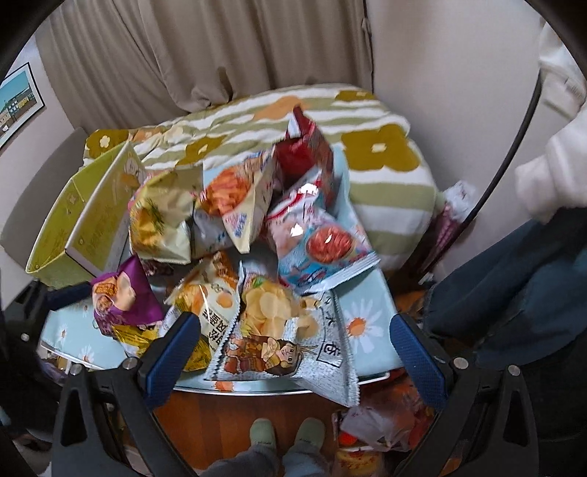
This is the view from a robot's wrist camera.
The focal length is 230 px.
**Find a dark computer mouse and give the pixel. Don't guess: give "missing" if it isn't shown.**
missing

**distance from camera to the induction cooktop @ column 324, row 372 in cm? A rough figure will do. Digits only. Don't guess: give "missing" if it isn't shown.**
missing

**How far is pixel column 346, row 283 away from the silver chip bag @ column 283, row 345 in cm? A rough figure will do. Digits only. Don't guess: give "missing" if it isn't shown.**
10

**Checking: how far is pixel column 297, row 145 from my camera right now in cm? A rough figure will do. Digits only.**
21

